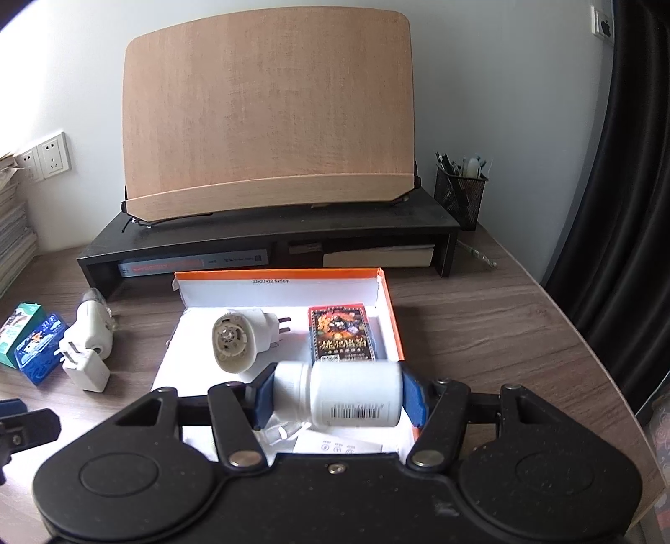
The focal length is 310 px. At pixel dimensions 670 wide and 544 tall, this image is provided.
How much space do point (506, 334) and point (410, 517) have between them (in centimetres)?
32.2

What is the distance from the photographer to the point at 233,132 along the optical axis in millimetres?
331

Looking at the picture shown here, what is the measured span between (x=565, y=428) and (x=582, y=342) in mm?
341

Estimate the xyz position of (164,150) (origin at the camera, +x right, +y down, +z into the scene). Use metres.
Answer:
(-0.221, -0.182, 0.326)

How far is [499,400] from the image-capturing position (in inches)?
3.17

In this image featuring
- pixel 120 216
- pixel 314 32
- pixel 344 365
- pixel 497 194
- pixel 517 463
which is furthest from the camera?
pixel 497 194

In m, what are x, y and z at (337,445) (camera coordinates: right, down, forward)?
(0.001, 0.102, 0.191)

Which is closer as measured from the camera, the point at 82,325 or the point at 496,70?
the point at 82,325

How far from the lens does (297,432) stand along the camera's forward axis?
21.7 centimetres

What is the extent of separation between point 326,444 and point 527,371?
0.707 ft

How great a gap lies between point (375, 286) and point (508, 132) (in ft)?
1.479

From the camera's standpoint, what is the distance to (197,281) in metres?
0.319

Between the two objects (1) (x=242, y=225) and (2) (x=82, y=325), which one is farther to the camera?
(1) (x=242, y=225)

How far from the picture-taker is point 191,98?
30.4 cm

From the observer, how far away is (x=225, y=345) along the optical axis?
0.803ft

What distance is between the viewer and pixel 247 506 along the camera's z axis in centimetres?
4.3

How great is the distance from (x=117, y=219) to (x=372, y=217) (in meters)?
0.381

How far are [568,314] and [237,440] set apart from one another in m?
0.861

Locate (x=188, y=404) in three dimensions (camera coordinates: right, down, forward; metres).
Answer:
(-0.046, 0.034, 0.084)

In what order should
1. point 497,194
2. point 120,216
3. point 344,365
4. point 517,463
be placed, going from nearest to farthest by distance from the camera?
point 517,463
point 344,365
point 120,216
point 497,194

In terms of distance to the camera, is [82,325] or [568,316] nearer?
[82,325]

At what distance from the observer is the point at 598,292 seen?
20.27 inches

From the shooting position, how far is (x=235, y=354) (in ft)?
0.827
